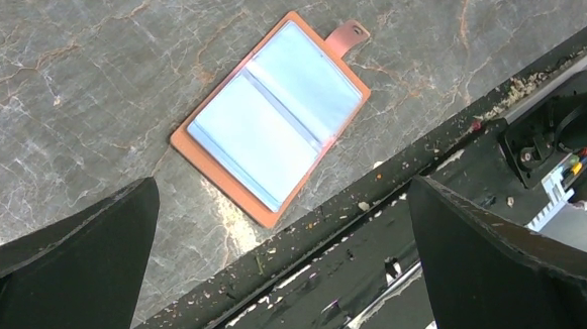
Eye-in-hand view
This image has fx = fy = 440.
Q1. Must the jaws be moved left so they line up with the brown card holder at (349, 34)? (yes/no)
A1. no

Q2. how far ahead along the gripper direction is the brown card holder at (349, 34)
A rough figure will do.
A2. ~0.23m

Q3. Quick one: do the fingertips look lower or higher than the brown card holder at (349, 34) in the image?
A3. lower

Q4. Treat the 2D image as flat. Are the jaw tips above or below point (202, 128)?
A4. below

